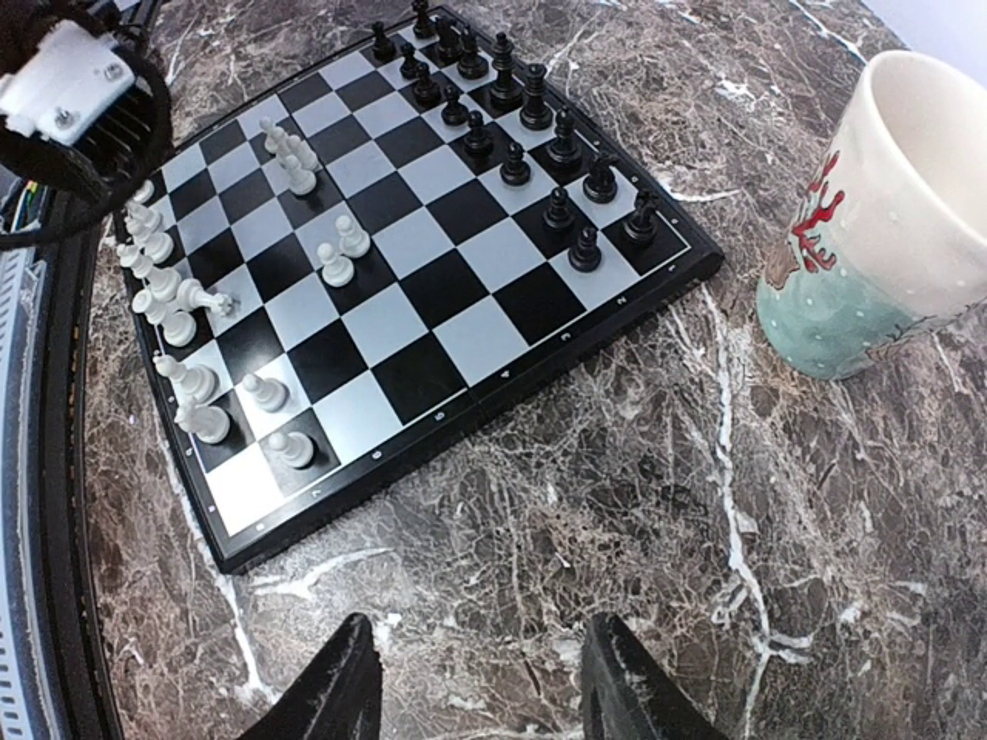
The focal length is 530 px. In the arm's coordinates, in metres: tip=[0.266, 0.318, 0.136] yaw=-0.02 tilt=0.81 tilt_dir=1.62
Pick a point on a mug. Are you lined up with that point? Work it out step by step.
Mug: pixel (879, 262)
Where the gripper would land if it went straight down: (503, 597)
Error right in the image ≈ 0.132 m
Error up in the image ≈ 0.098 m
Image right, in the arm's axes = (cos(yaw), sin(yaw)) = (cos(-0.02), sin(-0.02)) = (1.000, -0.020)
Image up, in the arm's axes = (-sin(yaw), cos(yaw)) = (0.020, 1.000)
Move = error right * image right + error up * image up = 0.132 * (1.000, -0.020) + 0.098 * (0.020, 1.000) = (0.134, 0.095) m
Goal = tip + move = (0.266, 0.318) + (0.134, 0.095) = (0.400, 0.413) m
Length of the move = sqrt(0.134^2 + 0.095^2) = 0.164 m
Lined up (within 0.02 m)? 0.164 >= 0.02, so no
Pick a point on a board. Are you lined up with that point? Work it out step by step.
Board: pixel (468, 309)
Where the gripper would land if it went straight down: (503, 597)
Error right in the image ≈ -0.014 m
Error up in the image ≈ 0.126 m
Image right, in the arm's axes = (cos(yaw), sin(yaw)) = (cos(-0.02), sin(-0.02)) = (1.000, -0.020)
Image up, in the arm's axes = (-sin(yaw), cos(yaw)) = (0.020, 1.000)
Move = error right * image right + error up * image up = -0.014 * (1.000, -0.020) + 0.126 * (0.020, 1.000) = (-0.011, 0.126) m
Goal = tip + move = (0.266, 0.318) + (-0.011, 0.126) = (0.255, 0.444) m
Length of the move = sqrt((-0.011)^2 + 0.126^2) = 0.126 m
Lined up (within 0.02 m)? 0.126 >= 0.02, so no
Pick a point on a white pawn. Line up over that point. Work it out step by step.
White pawn: pixel (336, 273)
Where the gripper would land if it went straight down: (503, 597)
Error right in the image ≈ -0.076 m
Error up in the image ≈ 0.146 m
Image right, in the arm's axes = (cos(yaw), sin(yaw)) = (cos(-0.02), sin(-0.02)) = (1.000, -0.020)
Image up, in the arm's axes = (-sin(yaw), cos(yaw)) = (0.020, 1.000)
Move = error right * image right + error up * image up = -0.076 * (1.000, -0.020) + 0.146 * (0.020, 1.000) = (-0.073, 0.148) m
Goal = tip + move = (0.266, 0.318) + (-0.073, 0.148) = (0.193, 0.466) m
Length of the move = sqrt((-0.073)^2 + 0.148^2) = 0.165 m
Lined up to begin with (within 0.02 m)? 0.165 >= 0.02, so no
